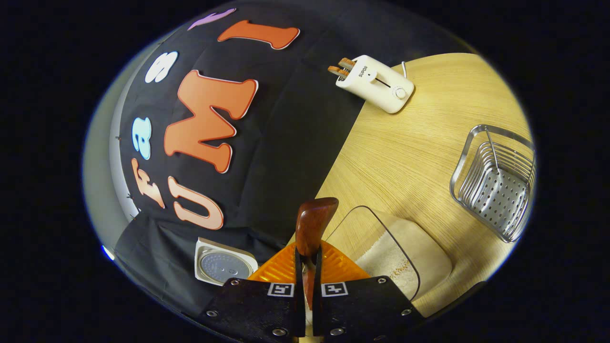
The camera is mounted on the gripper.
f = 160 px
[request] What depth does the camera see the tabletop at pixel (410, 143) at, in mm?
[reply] 270
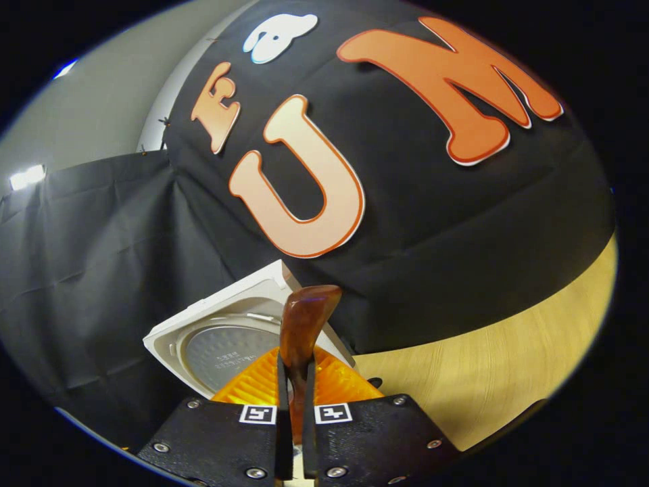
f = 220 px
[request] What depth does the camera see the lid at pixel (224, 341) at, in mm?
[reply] 177
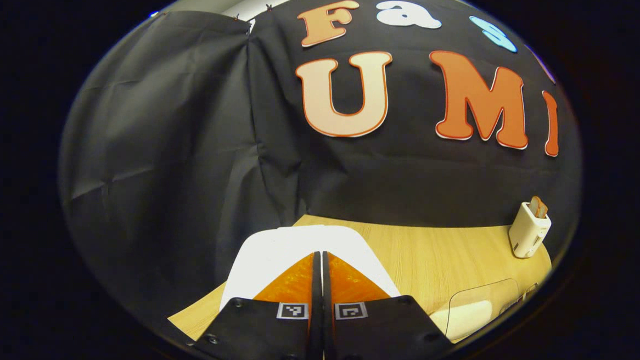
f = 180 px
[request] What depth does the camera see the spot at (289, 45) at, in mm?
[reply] 527
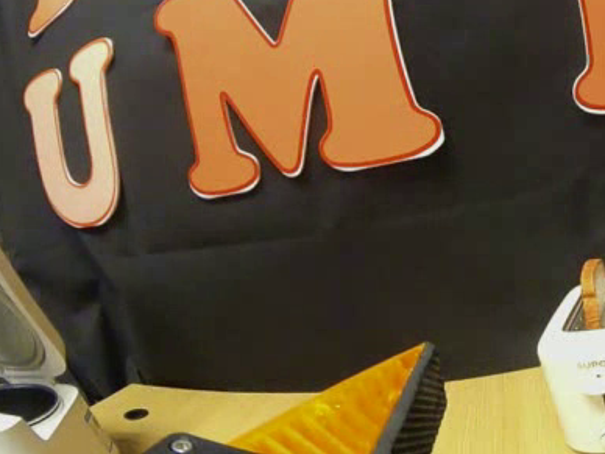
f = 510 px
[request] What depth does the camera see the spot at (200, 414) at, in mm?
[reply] 860
